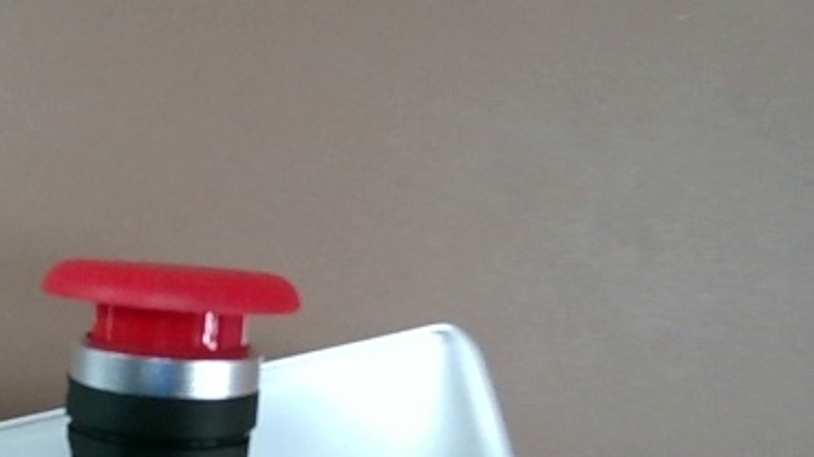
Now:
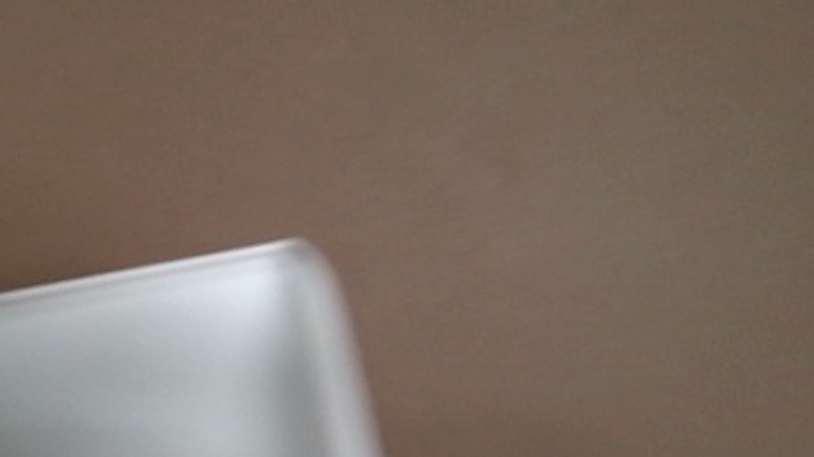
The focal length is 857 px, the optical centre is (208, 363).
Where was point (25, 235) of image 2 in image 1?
hidden
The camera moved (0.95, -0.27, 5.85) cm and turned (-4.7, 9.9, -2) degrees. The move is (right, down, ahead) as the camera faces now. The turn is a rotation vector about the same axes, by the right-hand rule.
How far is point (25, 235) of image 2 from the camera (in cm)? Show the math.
Match in image 1: hidden, so can't triangulate
Depth ≈ 30.2 cm
